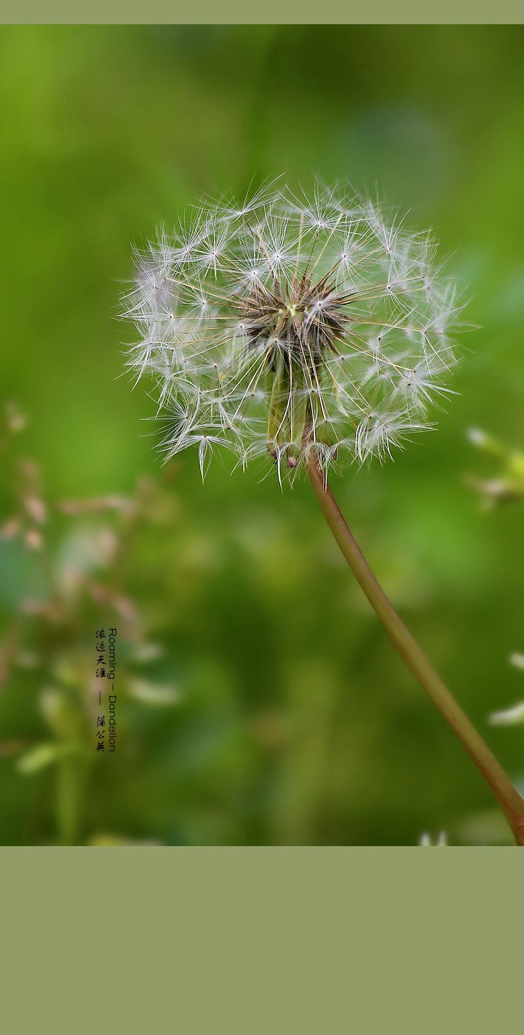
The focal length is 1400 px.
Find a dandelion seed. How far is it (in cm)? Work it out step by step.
Position in the image: (294, 329)
Opposite edges: (123, 314), (453, 333)
Apparent size = sqrt((453 - 123)^2 + (333 - 314)^2) = 331 px
Physical size: about 4.4 cm
Depth = focal length * physical size / apparent size = 1400 * 4.4 / 331 = 18.6 cm
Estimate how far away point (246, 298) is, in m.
0.180
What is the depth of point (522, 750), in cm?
21.9
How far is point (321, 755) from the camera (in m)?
0.223
